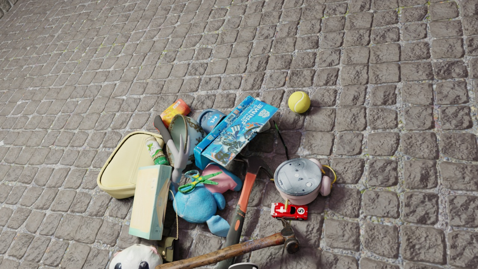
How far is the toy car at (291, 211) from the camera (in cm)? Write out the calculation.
Edge pixels: (270, 210), (308, 212)
Physical size across the line of sight ≈ 9.4 cm
Size in the image = sqrt((308 - 270)^2 + (212 - 210)^2) = 38 px
Focal length ≈ 340 px
Depth = focal length * physical size / size in the image = 340 * 9.4 / 38 = 84.1 cm
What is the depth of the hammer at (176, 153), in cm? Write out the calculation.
Edge pixels: (156, 115), (178, 183)
Physical size across the line of sight ≈ 21.3 cm
Size in the image = sqrt((178 - 156)^2 + (183 - 115)^2) = 71 px
Depth = focal length * physical size / size in the image = 340 * 21.3 / 71 = 102.0 cm
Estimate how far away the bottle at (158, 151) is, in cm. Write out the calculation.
Edge pixels: (149, 136), (164, 165)
Physical size across the line of sight ≈ 9.8 cm
Size in the image = sqrt((164 - 149)^2 + (165 - 136)^2) = 33 px
Depth = focal length * physical size / size in the image = 340 * 9.8 / 33 = 101.0 cm
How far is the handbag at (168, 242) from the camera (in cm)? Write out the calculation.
Edge pixels: (169, 190), (169, 262)
Physical size across the line of sight ≈ 19.0 cm
Size in the image = 262 - 190 = 72 px
Depth = focal length * physical size / size in the image = 340 * 19.0 / 72 = 89.7 cm
